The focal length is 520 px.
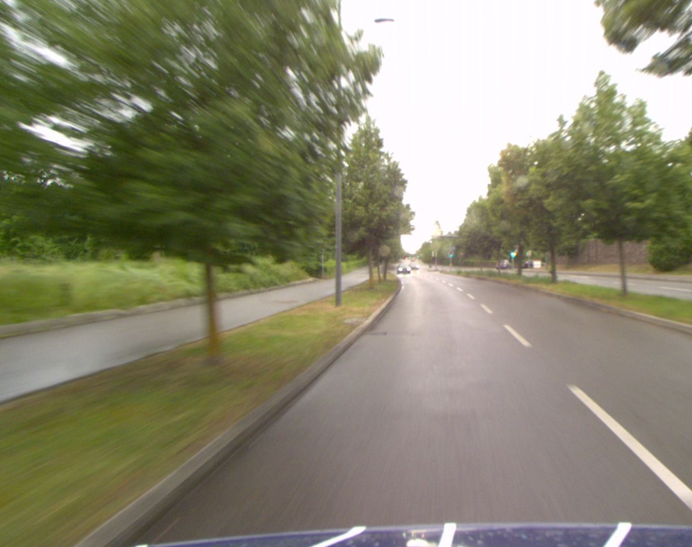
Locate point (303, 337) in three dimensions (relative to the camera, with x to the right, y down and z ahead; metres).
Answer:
(-0.76, 1.34, 11.38)

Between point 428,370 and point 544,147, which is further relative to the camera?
point 544,147

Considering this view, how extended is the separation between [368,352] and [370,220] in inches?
621

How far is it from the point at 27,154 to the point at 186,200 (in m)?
1.43

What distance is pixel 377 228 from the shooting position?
28.4 metres

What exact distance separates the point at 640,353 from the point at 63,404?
806 centimetres

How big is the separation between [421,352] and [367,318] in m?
5.42

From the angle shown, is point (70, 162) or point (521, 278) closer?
point (70, 162)

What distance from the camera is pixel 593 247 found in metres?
54.6

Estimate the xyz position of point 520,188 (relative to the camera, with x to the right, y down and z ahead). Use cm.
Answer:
(854, -414, 2375)

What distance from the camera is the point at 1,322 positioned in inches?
456

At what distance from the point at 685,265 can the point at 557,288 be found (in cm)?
2126

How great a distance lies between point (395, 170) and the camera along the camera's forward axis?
26.4 m

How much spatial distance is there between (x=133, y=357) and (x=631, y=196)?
12.7 m

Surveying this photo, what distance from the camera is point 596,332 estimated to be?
34.0ft

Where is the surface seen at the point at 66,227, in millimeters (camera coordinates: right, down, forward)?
(-2653, -459, 5808)

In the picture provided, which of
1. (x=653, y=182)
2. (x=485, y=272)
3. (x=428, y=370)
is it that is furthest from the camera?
(x=485, y=272)

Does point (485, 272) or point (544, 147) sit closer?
point (544, 147)

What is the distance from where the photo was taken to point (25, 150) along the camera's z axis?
20.4 ft

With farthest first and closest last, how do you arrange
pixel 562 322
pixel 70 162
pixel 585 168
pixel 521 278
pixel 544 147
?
1. pixel 521 278
2. pixel 544 147
3. pixel 585 168
4. pixel 562 322
5. pixel 70 162

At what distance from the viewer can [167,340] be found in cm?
1107

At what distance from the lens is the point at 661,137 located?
46.1 feet

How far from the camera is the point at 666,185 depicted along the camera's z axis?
13.6 meters
